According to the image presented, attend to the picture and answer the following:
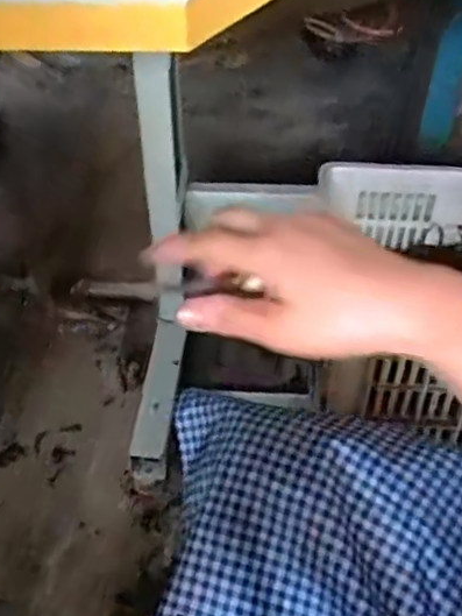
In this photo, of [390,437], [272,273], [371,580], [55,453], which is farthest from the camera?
[55,453]

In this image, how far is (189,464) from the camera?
604 millimetres

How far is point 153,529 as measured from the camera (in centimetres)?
110.8

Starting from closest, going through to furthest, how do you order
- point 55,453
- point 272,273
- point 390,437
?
point 272,273, point 390,437, point 55,453

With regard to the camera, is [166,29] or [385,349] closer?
[385,349]

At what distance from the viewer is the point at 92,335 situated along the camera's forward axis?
114.6cm

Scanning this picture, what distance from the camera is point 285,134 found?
6.673 feet

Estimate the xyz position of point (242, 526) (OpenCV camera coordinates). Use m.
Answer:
(0.008, 0.154, 0.509)

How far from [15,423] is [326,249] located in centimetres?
87.7

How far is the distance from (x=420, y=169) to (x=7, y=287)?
0.650 m

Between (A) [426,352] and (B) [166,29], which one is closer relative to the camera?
(A) [426,352]

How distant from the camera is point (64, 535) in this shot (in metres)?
1.118

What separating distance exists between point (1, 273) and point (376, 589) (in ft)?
2.620

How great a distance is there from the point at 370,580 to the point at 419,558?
3.6 cm

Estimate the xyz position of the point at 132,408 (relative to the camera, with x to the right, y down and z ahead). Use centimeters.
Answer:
(-16.0, 16.2, 116.1)

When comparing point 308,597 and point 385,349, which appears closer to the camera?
point 385,349

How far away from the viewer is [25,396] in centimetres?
113.7

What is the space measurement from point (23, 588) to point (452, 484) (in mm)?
797

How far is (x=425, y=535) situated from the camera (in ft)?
1.607

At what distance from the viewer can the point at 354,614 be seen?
476 millimetres

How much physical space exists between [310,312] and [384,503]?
0.198 metres

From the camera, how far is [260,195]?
1.126 m

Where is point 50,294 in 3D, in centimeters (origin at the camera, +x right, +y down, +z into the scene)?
(-28.3, -2.2, 112.0)
